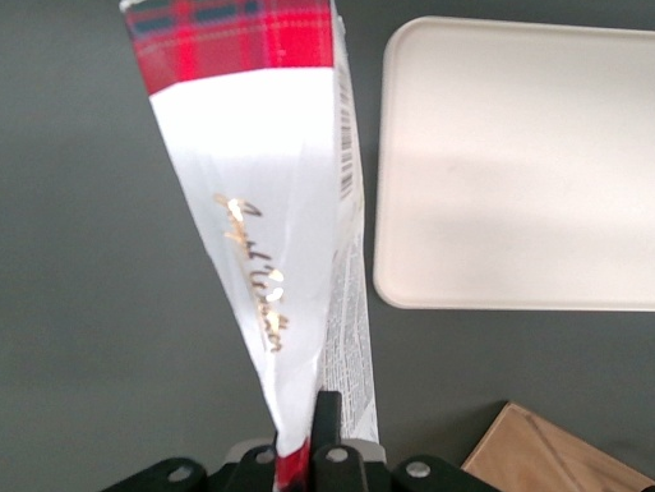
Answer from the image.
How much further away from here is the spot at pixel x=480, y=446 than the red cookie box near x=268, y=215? 16.1 in
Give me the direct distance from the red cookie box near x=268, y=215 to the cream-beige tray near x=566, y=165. 17.0 in
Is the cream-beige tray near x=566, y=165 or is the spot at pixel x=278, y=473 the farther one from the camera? the cream-beige tray near x=566, y=165
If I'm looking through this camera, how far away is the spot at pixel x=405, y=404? 20.6 in
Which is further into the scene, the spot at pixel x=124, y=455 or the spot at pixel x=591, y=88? the spot at pixel x=124, y=455
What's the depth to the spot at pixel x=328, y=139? 4.4 in
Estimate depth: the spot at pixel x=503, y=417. 20.3 in
